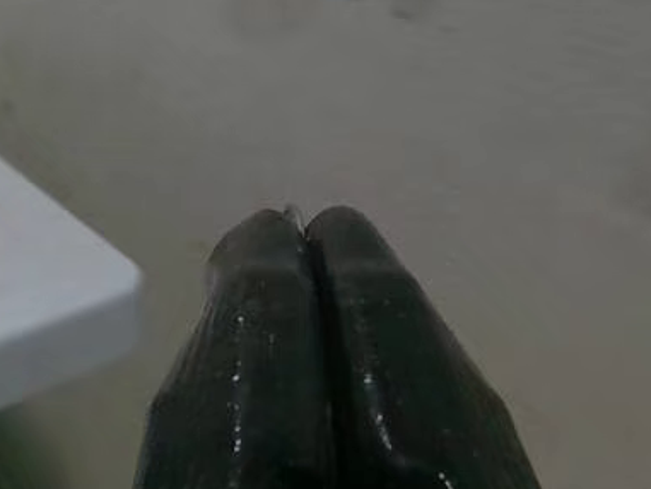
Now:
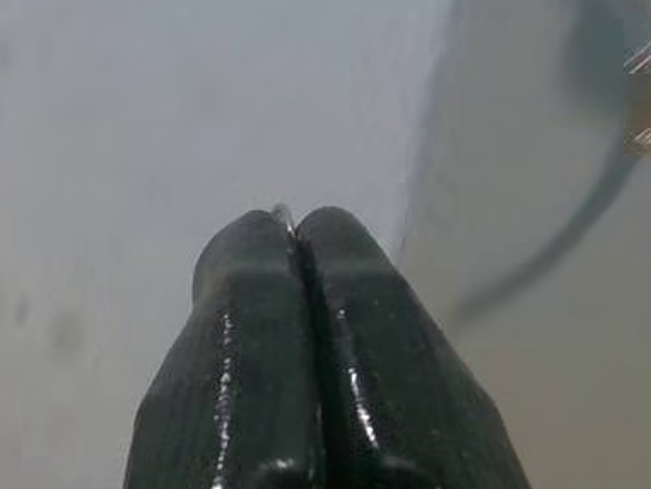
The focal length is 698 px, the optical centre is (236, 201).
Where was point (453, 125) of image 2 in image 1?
out of view
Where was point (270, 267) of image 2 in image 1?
on the gripper
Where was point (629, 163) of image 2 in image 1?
out of view
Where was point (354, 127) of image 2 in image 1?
out of view
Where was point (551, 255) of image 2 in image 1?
out of view
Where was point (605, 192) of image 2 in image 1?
out of view
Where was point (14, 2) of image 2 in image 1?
out of view
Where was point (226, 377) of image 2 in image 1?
on the gripper
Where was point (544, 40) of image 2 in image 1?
out of view
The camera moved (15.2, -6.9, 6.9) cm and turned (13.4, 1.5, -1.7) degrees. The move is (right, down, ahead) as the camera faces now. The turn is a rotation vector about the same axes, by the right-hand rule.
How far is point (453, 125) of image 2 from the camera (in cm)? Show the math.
Match in image 1: out of view, so can't triangulate
Depth ≈ 15.8 cm
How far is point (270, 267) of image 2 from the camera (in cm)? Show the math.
Match in image 1: it moves with the camera, so can't triangulate
Depth ≈ 7.7 cm
